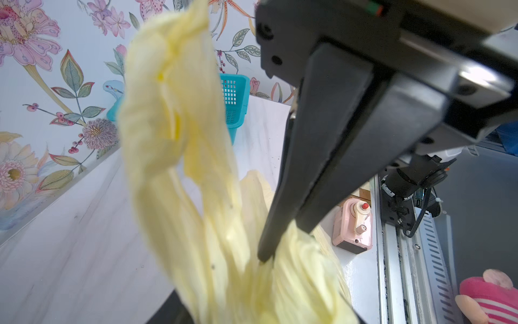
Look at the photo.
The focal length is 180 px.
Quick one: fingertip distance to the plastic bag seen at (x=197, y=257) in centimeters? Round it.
4 cm.
